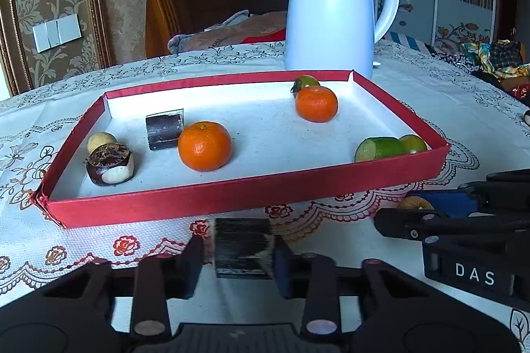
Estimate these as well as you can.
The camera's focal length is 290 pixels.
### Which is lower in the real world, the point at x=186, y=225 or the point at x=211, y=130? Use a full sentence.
The one that's lower is the point at x=186, y=225.

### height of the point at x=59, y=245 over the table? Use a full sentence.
Relative to the table, the height of the point at x=59, y=245 is 0 millimetres.

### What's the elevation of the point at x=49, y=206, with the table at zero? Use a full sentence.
Measured up from the table, the point at x=49, y=206 is at 30 millimetres.

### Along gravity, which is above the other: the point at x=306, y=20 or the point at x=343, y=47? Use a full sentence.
Of the point at x=306, y=20 and the point at x=343, y=47, the point at x=306, y=20 is higher.

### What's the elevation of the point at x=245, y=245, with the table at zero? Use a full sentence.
Measured up from the table, the point at x=245, y=245 is at 35 millimetres.

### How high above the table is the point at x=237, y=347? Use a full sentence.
Measured up from the table, the point at x=237, y=347 is at 77 millimetres.

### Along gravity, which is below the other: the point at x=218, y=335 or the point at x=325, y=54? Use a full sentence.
Of the point at x=218, y=335 and the point at x=325, y=54, the point at x=325, y=54 is lower.

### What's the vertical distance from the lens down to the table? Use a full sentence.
The lens's height over the table is 139 millimetres.

